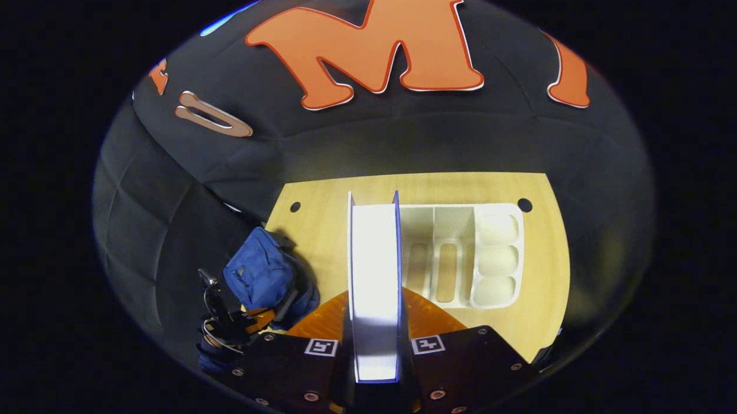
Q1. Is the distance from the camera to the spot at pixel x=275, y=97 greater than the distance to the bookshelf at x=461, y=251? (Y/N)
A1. N

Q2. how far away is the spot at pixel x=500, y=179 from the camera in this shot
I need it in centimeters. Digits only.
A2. 53.9

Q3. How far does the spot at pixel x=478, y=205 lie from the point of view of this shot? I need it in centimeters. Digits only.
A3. 33.5

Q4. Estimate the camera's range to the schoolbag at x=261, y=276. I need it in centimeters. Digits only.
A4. 49.5

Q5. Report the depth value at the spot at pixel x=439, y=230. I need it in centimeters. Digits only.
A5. 44.7

